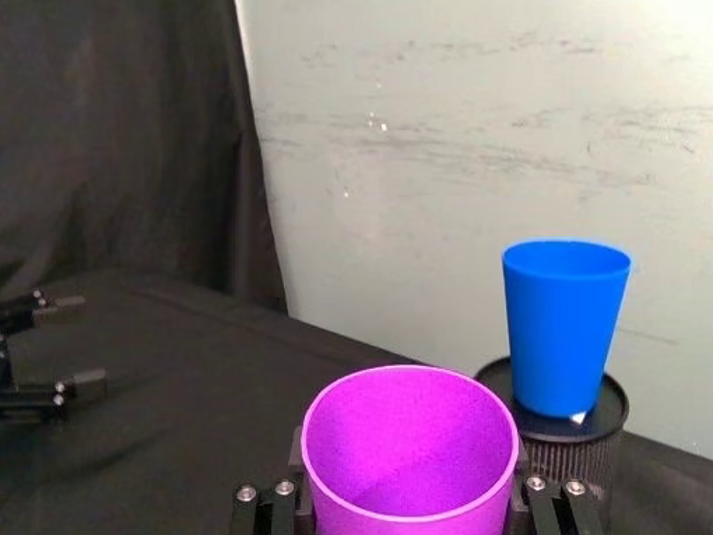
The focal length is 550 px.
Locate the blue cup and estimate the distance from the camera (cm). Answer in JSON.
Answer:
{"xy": [564, 324], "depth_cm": 26.1}

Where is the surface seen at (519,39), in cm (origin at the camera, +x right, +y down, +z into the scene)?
(19.2, -26.9, 64.1)

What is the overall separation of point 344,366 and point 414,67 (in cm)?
43.7

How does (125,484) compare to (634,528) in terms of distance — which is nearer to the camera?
(634,528)

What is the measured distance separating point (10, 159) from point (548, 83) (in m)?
0.70

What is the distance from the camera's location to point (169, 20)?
84.0 cm

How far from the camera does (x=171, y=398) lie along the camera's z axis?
0.49 m

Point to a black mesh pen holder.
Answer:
[578,429]

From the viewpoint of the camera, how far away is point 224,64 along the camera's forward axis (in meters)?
0.92

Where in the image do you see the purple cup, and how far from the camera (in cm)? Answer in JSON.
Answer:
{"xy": [407, 474], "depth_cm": 16.7}

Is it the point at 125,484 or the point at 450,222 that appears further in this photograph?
the point at 450,222

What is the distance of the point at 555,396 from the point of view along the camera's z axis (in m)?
0.28

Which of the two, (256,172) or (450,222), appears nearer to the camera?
(450,222)

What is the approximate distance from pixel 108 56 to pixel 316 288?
1.658 feet

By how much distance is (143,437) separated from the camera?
1.451 feet

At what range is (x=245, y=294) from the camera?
3.338ft

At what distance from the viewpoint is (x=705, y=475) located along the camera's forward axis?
368 millimetres

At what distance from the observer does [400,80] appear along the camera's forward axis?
0.77 meters

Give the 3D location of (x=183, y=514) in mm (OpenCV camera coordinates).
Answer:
(-113, 163, 362)

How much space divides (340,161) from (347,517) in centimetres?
80.6
